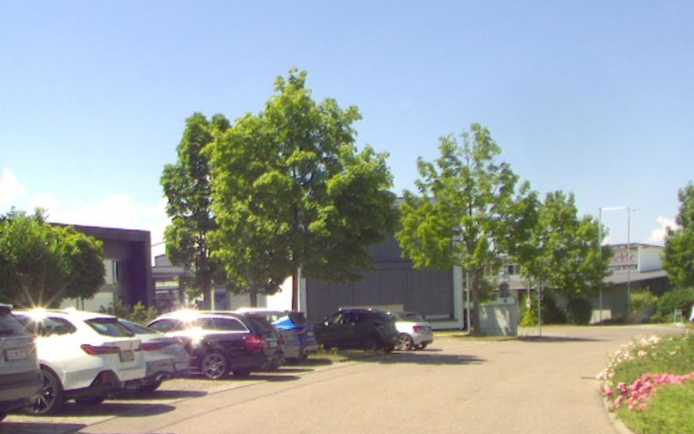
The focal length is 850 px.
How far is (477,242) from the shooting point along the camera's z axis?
42950mm

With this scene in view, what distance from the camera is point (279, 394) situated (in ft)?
51.5

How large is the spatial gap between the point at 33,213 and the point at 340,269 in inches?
434

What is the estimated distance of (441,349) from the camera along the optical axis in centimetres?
3318

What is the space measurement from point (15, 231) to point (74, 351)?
981 centimetres

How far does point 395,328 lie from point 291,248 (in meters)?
6.13

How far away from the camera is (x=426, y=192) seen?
44.1 meters

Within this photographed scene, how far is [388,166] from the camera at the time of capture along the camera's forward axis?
88.9 feet

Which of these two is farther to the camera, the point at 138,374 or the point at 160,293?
the point at 160,293

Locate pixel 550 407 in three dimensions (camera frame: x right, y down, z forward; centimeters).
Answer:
(327, 304, 1466)

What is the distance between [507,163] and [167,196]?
17.5 meters

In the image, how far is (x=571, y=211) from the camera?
6672 centimetres

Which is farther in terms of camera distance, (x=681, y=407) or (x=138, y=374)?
(x=138, y=374)

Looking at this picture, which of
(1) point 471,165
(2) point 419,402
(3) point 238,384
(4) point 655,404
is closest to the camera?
(4) point 655,404

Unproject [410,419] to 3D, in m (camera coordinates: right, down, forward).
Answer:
(0.91, 2.82, 12.49)

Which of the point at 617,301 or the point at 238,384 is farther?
the point at 617,301

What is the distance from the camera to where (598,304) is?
7246cm

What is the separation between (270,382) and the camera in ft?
59.1

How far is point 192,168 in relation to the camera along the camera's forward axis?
30.6 m

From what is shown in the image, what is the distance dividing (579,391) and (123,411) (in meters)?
9.79

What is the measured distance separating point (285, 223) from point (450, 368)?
6.34 m

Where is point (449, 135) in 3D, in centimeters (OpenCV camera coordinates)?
(473, -373, 4362)

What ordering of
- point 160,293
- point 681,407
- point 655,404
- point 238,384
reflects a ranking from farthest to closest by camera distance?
1. point 160,293
2. point 238,384
3. point 655,404
4. point 681,407
